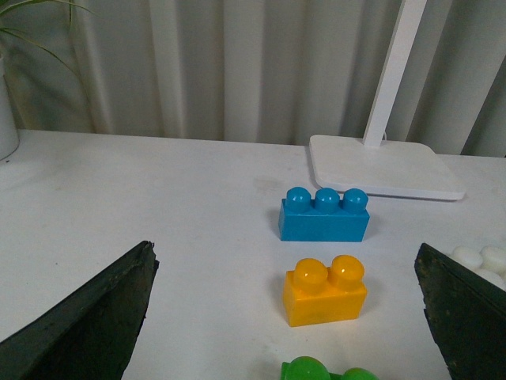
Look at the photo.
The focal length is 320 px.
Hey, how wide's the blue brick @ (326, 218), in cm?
I'd say 6.3 cm.
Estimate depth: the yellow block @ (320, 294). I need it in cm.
About 25.7 cm from the camera.
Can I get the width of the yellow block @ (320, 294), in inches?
Something like 2.7 in.
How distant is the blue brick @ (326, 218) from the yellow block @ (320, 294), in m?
Looks like 0.111 m.
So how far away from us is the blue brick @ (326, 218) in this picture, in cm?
Roughly 35.0 cm.
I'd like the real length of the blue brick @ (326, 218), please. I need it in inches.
That's around 3.9 in.
